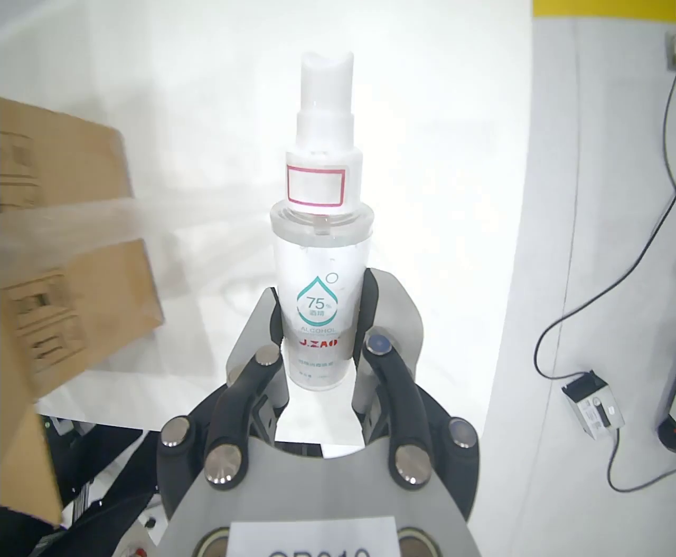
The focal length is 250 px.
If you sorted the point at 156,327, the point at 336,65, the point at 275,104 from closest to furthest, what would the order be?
the point at 336,65 → the point at 275,104 → the point at 156,327

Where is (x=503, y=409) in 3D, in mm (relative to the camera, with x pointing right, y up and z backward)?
(671, -505, -971)

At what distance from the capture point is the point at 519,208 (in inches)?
9.91

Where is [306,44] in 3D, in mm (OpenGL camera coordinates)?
(-22, 225, -233)

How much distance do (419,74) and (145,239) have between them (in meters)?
0.35

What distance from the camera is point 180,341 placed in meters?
0.35

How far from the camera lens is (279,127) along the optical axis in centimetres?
25.8

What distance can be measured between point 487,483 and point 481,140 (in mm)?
1417

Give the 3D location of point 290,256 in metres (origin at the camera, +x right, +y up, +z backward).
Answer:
(-0.014, 0.007, -0.089)

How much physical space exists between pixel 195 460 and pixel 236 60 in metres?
0.33

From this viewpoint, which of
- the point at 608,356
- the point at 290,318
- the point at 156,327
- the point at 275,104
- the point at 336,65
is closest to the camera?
the point at 336,65

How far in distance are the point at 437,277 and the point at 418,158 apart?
0.415ft

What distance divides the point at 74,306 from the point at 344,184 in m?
0.29

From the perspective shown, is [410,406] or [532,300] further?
[532,300]

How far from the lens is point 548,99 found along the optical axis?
28.31 inches

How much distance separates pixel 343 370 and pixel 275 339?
0.130 feet

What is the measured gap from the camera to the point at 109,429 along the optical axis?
0.84 meters

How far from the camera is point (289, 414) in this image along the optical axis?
0.36 m

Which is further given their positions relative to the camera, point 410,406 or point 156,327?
point 156,327

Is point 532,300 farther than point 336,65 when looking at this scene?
Yes

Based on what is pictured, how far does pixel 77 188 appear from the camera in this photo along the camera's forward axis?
0.23 m

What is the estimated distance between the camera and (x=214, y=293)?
0.32 m

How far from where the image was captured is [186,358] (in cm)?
35.4
